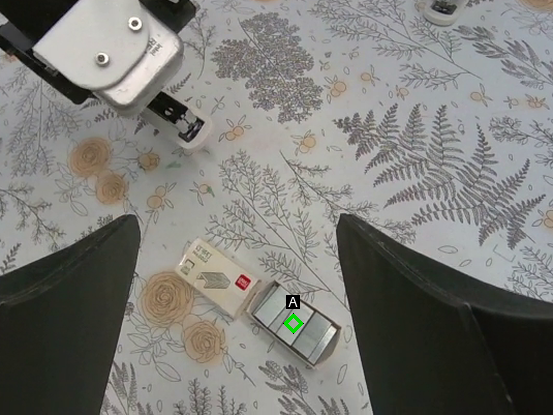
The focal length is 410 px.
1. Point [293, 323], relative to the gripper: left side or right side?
right
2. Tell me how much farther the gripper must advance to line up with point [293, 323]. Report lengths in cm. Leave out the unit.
1.3
